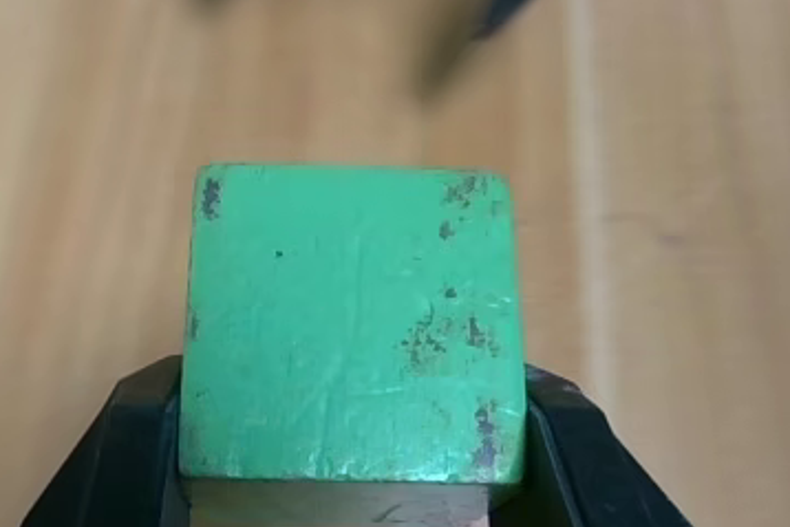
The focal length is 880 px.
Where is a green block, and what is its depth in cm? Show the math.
Pixel: (356, 364)
Edges: (186, 347), (521, 347)
Apparent span = 521 - 186 = 335 px
Real span ≈ 3.9 cm
Depth = focal length × real span / apparent span = 880 × 3.9 / 335 = 10.2 cm
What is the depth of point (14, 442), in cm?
21.3
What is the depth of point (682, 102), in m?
0.267
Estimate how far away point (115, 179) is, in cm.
24.9
